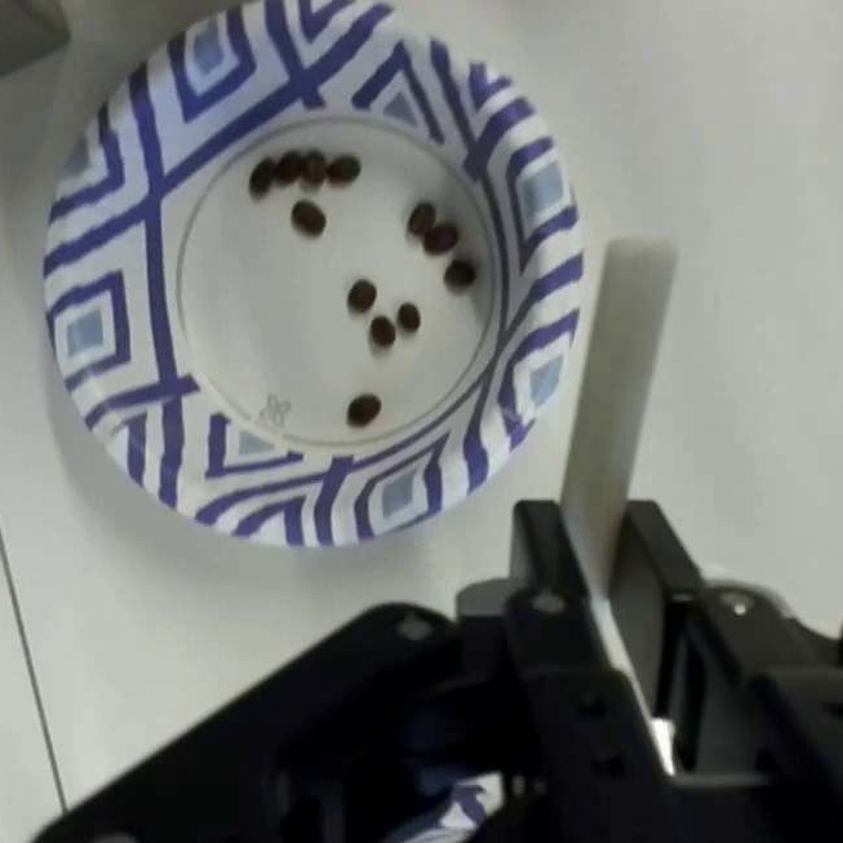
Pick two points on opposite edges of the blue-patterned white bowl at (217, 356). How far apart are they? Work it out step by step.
True size: about 14.9 cm
Edges: (81, 140), (539, 411)
Size in pixels = sqrt((539 - 81)^2 + (411 - 140)^2) = 532 px
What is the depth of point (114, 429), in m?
0.266
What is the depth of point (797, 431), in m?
0.270
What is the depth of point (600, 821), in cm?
7.9
